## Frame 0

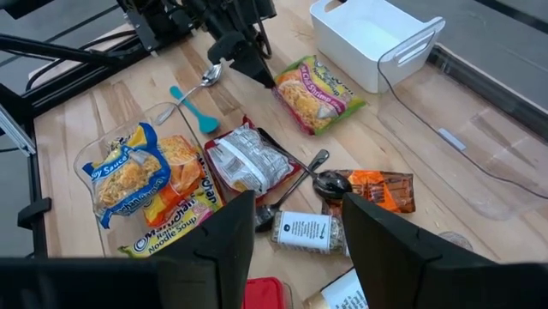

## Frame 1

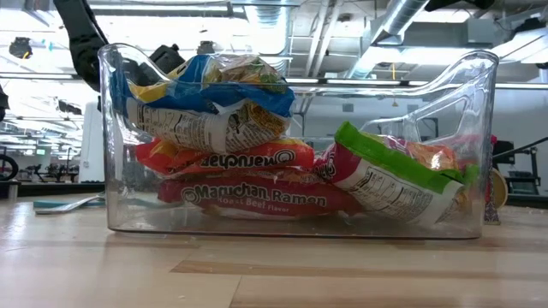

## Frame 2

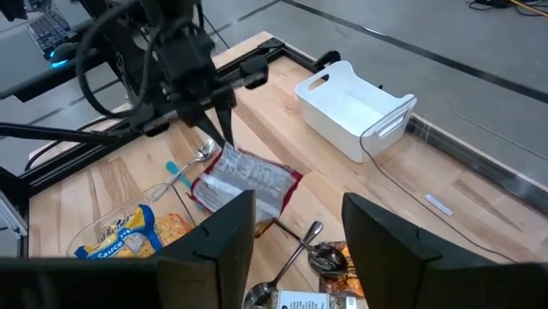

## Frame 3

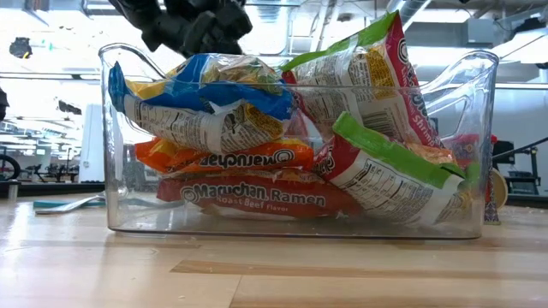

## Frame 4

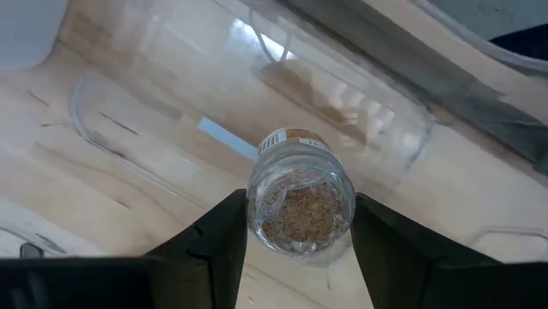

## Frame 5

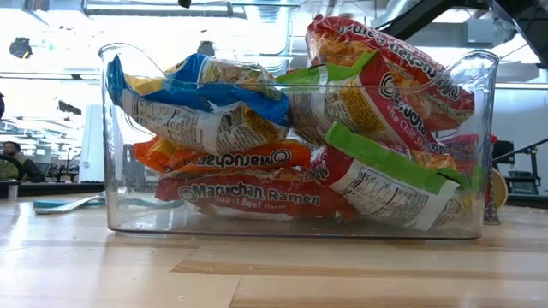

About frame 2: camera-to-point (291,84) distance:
70.8 centimetres
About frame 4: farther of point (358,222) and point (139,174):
point (139,174)
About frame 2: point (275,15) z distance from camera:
304.2 centimetres
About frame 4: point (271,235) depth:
9.3 centimetres
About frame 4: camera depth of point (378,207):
8.8 centimetres
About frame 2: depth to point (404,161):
49.6 centimetres
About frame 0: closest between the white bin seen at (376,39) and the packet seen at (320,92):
the packet
